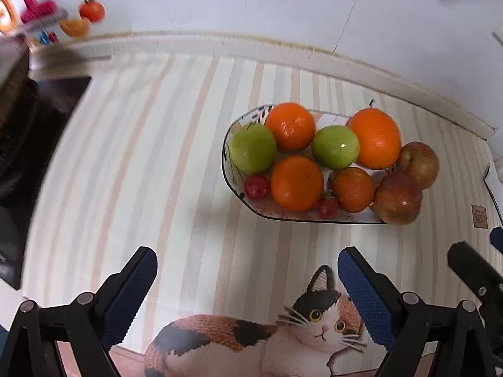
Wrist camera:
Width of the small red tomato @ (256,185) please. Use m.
Close to 0.028 m.

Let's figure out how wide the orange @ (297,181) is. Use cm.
That'd be about 5.9 cm.

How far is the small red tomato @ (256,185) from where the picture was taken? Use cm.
25.8 cm from the camera.

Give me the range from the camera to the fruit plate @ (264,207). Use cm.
Somewhere near 26.2 cm.

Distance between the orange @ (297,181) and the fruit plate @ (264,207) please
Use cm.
approx 4.7 cm

